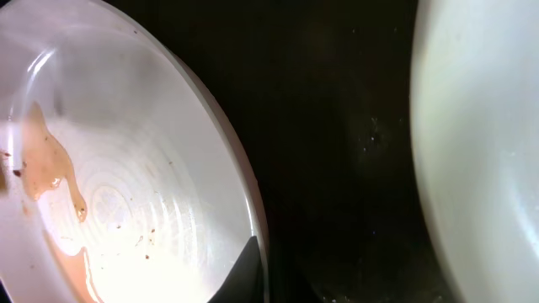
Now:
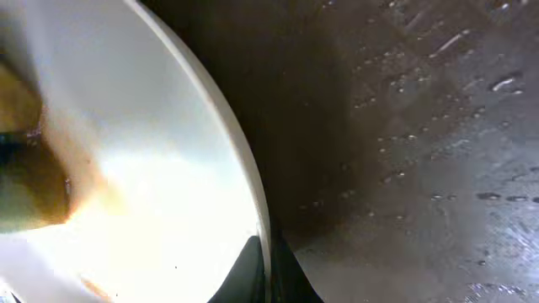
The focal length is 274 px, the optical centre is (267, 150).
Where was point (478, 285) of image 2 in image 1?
out of view
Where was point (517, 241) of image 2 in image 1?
out of view
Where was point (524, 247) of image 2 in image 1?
out of view
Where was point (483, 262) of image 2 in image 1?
out of view
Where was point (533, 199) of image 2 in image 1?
out of view
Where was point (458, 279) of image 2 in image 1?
out of view
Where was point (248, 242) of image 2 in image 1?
on the gripper
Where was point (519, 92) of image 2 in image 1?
out of view
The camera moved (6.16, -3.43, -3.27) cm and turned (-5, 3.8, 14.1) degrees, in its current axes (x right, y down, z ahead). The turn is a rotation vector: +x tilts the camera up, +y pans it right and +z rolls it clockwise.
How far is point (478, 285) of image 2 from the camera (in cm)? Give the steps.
Same point in image 1: out of view, so can't triangulate
Estimated depth ≈ 7.7 cm
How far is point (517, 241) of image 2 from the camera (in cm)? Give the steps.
Same point in image 1: out of view, so can't triangulate
Estimated depth ≈ 7.0 cm
